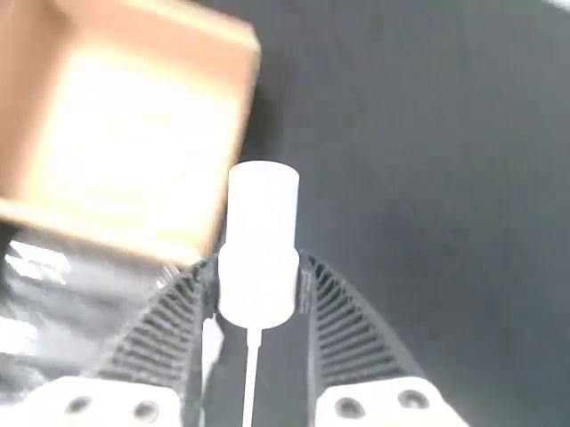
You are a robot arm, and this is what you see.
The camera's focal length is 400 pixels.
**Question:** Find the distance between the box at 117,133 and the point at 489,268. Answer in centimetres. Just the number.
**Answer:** 30.3

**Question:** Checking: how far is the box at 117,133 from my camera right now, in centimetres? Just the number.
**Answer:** 29.6

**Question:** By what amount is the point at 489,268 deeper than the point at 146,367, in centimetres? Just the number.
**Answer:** 23.5

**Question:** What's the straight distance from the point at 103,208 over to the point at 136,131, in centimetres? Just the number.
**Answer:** 6.2

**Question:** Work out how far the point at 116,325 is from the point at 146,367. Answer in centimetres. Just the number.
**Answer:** 19.0

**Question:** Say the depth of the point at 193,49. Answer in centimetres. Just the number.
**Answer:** 28.7

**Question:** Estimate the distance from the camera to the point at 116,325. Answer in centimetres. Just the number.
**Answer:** 25.4

